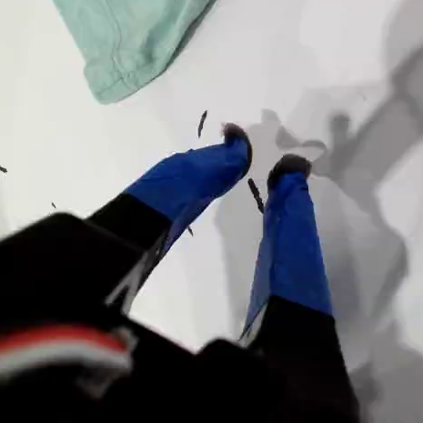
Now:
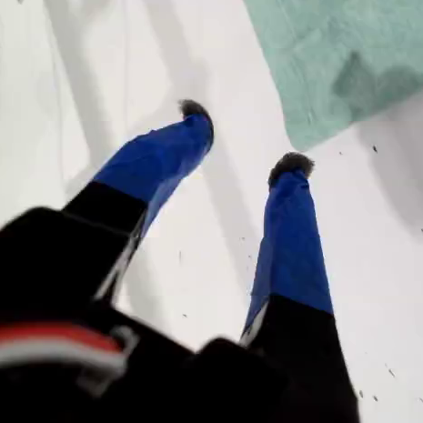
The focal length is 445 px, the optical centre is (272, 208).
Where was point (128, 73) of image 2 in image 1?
out of view
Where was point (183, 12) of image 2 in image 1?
out of view
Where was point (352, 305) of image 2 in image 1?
[62, 164]
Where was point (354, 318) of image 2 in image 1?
[65, 180]
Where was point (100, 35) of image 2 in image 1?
out of view
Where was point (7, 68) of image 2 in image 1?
out of view
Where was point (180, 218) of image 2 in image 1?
out of view
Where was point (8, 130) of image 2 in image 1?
out of view
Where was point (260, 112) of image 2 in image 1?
out of view
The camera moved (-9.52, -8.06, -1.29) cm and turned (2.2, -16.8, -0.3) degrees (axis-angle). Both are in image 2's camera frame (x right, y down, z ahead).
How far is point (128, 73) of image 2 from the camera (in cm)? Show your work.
Match in image 1: out of view, so can't triangulate
Depth by eye ≈ 44.6 cm
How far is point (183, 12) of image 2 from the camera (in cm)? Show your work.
Match in image 1: out of view, so can't triangulate
Depth by eye ≈ 38.0 cm
